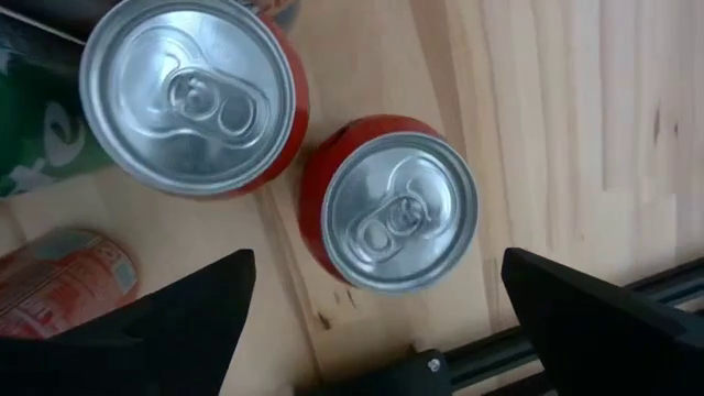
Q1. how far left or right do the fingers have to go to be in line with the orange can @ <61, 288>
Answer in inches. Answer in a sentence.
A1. For the fingers to line up with the orange can @ <61, 288>, the hand should shift 5.3in to the left.

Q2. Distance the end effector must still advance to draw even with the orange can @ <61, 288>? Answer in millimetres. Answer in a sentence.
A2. Along the gripper's pointing direction, the orange can @ <61, 288> lies ahead of the fingertips by 32mm.

